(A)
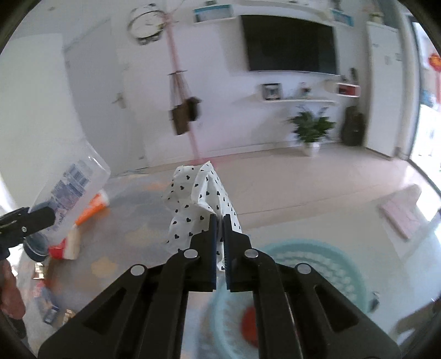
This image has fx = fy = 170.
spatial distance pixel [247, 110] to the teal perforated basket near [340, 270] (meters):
1.61
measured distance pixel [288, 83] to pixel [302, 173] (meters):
0.92
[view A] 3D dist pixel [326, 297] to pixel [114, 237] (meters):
0.32
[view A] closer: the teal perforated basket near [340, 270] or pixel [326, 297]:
pixel [326, 297]
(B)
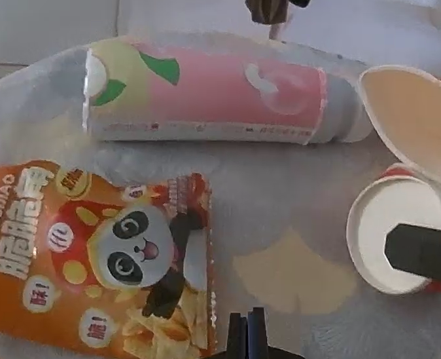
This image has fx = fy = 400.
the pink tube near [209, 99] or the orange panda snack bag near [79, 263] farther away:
pink tube
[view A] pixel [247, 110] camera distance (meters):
1.59
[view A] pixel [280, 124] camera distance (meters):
1.67
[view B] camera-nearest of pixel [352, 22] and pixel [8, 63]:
pixel [352, 22]
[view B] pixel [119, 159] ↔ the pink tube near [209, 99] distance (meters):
0.06
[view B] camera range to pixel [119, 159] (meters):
0.22
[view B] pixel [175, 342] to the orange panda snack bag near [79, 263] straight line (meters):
0.05
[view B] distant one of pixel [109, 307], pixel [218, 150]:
pixel [218, 150]
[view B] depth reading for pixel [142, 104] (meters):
0.19
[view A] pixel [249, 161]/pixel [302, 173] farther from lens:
pixel [249, 161]
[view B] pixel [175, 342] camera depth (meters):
0.14
